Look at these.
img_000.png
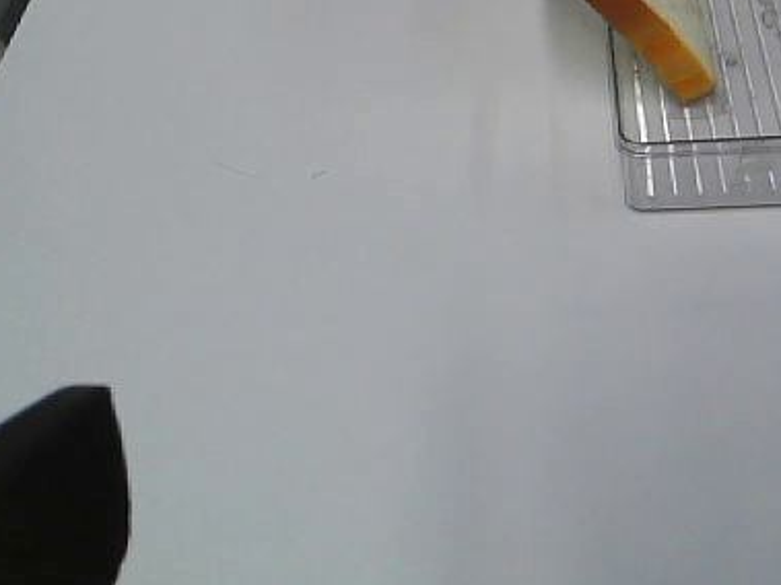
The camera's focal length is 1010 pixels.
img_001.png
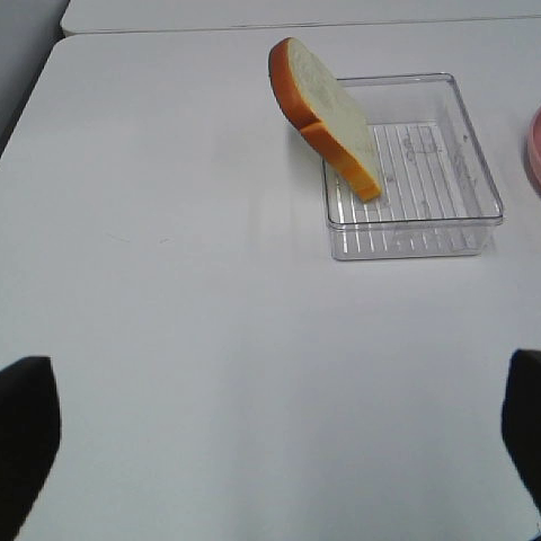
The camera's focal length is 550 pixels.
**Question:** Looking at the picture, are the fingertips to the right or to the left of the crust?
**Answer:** left

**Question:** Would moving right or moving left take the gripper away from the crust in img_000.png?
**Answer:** left

